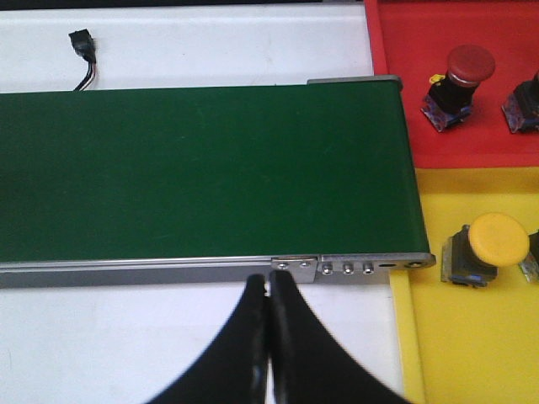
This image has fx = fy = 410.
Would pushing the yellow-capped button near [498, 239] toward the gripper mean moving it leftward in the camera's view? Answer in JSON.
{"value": "yes"}

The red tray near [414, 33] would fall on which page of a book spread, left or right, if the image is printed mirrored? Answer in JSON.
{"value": "left"}

